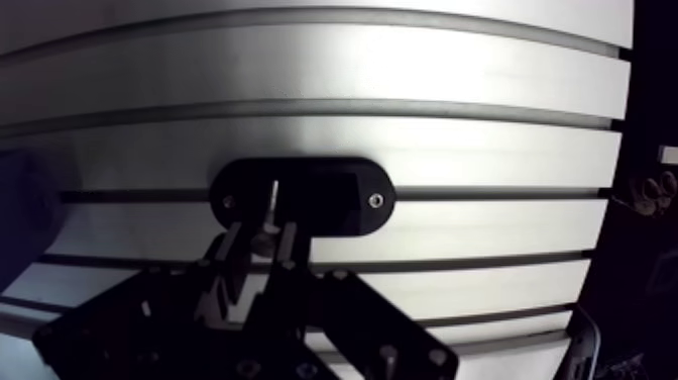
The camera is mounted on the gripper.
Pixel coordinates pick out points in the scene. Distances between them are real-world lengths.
How far from the spot at pixel column 659, row 204 is the spot at pixel column 270, row 90? Tell me briefly. Straight line: 1.781 metres.
Where along the depth axis is the spot at pixel column 659, row 204, counting from the camera? Answer in a sentence. That's 1.241 metres.
How far from the camera would you say the spot at pixel column 121, row 236 is? Tell me briefly. Estimated at 0.229 metres.
Estimate depth: the spot at pixel column 270, row 90. Answer in a sentence. The depth is 0.198 metres.
Please give distance of the spot at pixel column 263, row 261 from the spot at pixel column 9, row 94. Tell me briefly. About 0.215 metres apart.
Say whether the spot at pixel column 268, row 44 is located less than 0.27 metres from the camera that shot this. Yes
Please report the distance between the lens and the spot at pixel column 37, row 131. Tell me briefly. Around 0.202 metres.
Range to the spot at pixel column 263, row 261? Answer in a sentence. That's 0.240 metres.
